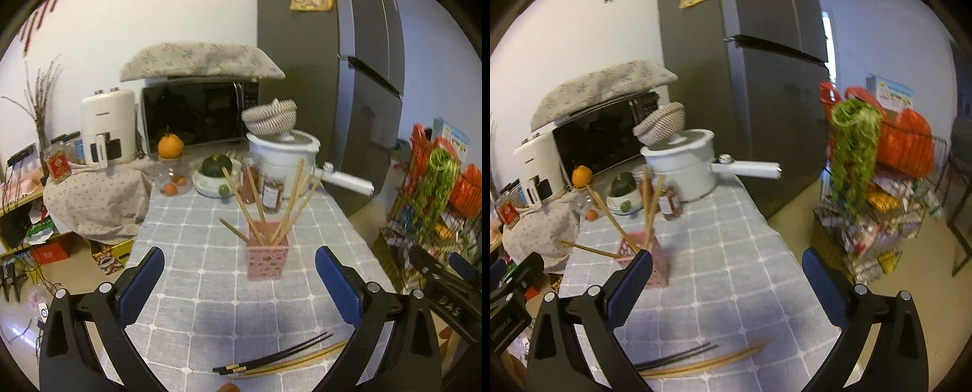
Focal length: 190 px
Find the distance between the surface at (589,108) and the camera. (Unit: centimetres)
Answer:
From where the picture was taken, the surface at (589,108) is about 47.3 cm away.
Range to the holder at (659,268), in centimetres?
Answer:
The holder at (659,268) has a depth from the camera of 31.9 cm.
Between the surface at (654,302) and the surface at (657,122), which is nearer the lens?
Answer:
In the depth comparison of the surface at (657,122) and the surface at (654,302), the closer one is the surface at (654,302).
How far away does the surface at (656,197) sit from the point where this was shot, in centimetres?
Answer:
From the lens, the surface at (656,197) is about 31.7 cm away.
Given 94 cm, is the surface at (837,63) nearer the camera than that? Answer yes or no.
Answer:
No.
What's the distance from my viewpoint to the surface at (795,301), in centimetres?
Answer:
From the viewpoint of this photo, the surface at (795,301) is 27.5 cm away.
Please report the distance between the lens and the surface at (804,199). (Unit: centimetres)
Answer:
The camera depth at the surface at (804,199) is 105.0 cm.
